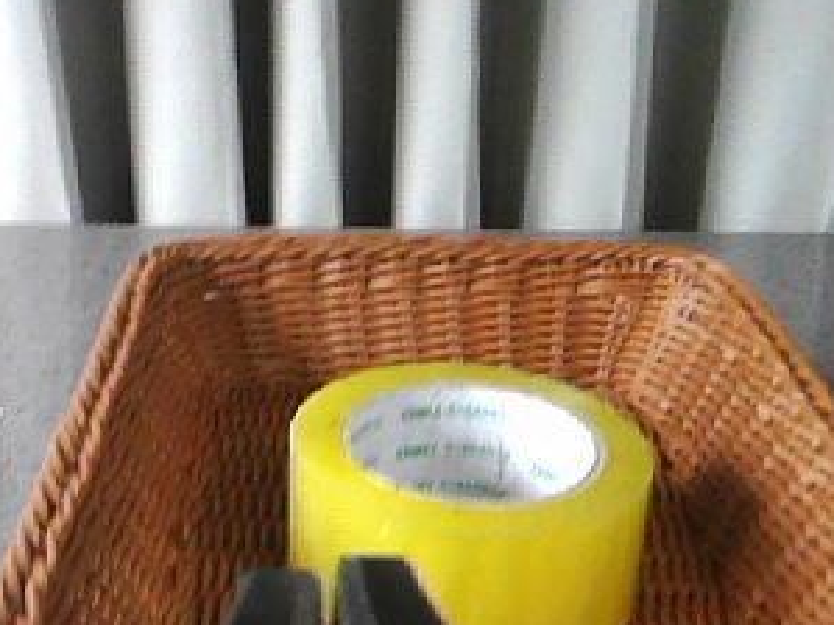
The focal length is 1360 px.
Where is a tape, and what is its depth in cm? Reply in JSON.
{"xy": [497, 478], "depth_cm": 46.0}
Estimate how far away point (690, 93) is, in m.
0.791
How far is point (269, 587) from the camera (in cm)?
10.7
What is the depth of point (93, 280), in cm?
70.4
